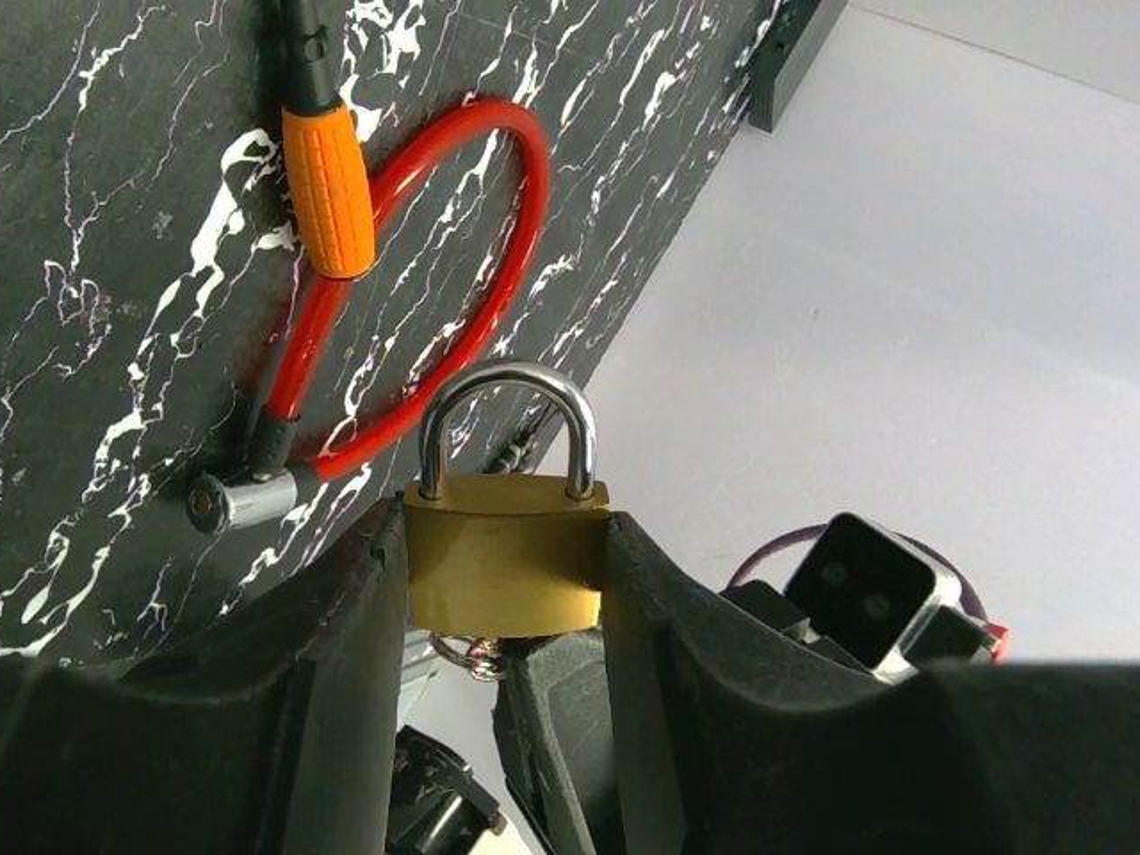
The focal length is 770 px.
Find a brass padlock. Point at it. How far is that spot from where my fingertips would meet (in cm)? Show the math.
Where the fingertips would meet: at (504, 527), depth: about 14.9 cm
Brass padlock: at (501, 529), depth: about 13.6 cm
Forward = object depth - fingertip depth = 13.6 - 14.9 = -1.3 cm
Right of the fingertips: about 0.0 cm
Down from the fingertips: about -0.1 cm
Total distance = sqrt(forward^2 + right^2 + down^2) = sqrt((-1.3)^2 + 0.0^2 + (-0.1)^2) = 1.3 cm
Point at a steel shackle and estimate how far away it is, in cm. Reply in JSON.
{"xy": [506, 373], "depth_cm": 12.7}
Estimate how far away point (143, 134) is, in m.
0.210
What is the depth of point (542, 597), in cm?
14.2
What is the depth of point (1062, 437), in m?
0.667
